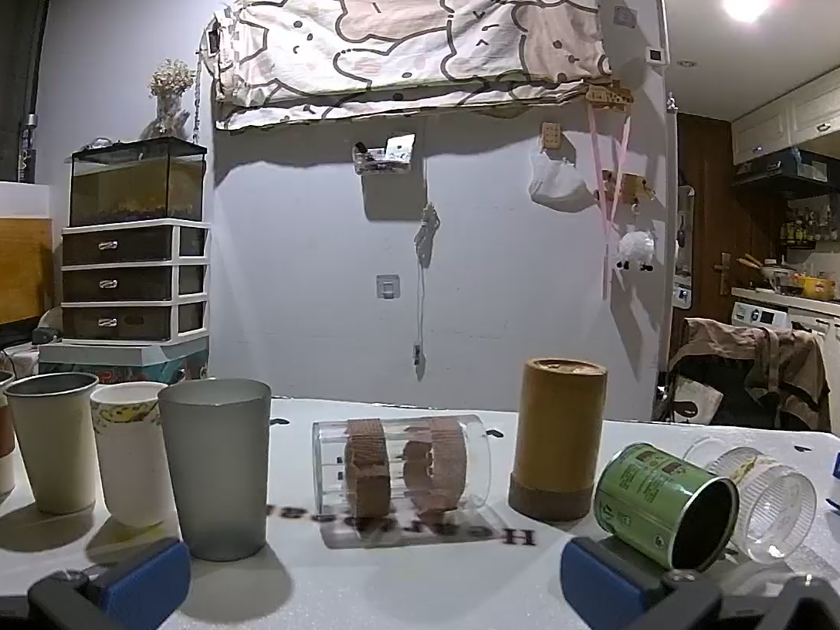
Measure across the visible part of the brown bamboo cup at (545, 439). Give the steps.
Physical size ≈ 6.5 cm
Opposite edges: (516, 436), (599, 446)
Size in the image = √((599 − 516)² + (446 − 436)²) = 84 px
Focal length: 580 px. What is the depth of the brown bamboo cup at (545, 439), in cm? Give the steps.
Depth = focal length × physical size ÷ size in the image = 580 × 6.5 ÷ 84 = 44.9 cm
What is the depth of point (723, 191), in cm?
280.2
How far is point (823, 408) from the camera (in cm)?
108.9
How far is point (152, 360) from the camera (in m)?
1.162
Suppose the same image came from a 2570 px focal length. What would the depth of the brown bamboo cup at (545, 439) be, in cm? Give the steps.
Depth = focal length × physical size ÷ size in the image = 2570 × 6.5 ÷ 84 = 198.9 cm
